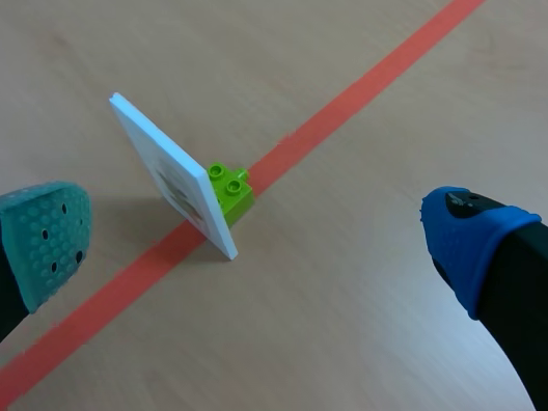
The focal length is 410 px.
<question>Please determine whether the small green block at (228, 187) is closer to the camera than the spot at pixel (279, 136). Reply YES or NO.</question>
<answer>YES</answer>
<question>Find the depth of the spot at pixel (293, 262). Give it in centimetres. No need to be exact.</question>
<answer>~25 centimetres</answer>
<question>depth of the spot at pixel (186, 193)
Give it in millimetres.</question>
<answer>~205 millimetres</answer>
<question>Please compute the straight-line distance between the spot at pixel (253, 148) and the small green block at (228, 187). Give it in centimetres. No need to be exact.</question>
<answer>~5 centimetres</answer>
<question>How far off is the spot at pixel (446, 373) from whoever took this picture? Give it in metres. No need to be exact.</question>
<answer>~0.22 metres</answer>
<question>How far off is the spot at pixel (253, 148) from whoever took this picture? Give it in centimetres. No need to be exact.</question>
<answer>~29 centimetres</answer>
